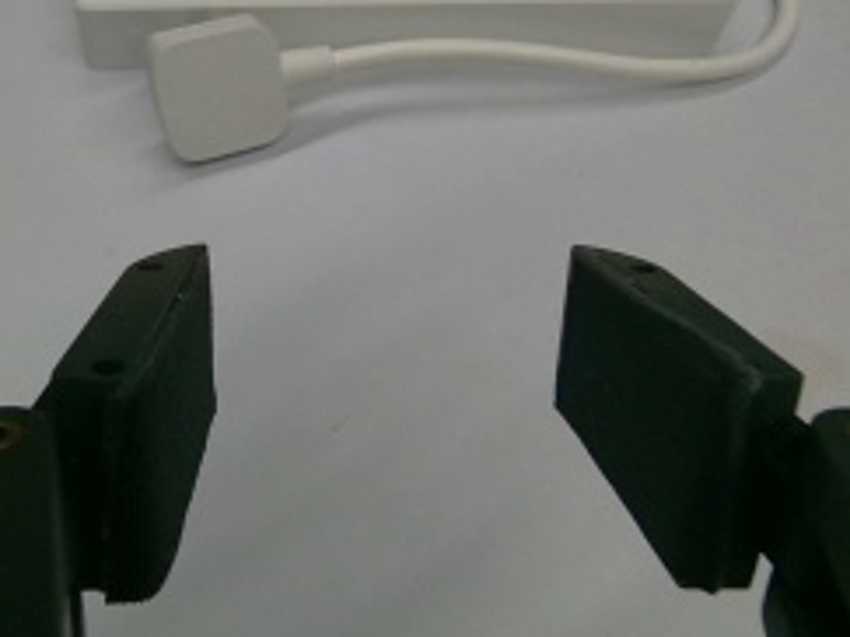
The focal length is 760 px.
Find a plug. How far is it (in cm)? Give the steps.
Position in the image: (215, 61)
Endpoints: (205, 22), (234, 152)
Size in the image = sqrt((234 - 205)^2 + (152 - 22)^2) = 133 px
Physical size: about 3.7 cm
Distance = focal length * physical size / size in the image = 760 * 3.7 / 133 = 21.1 cm
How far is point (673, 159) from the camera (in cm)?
23.9
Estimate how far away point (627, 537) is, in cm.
18.1
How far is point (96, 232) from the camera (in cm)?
21.5
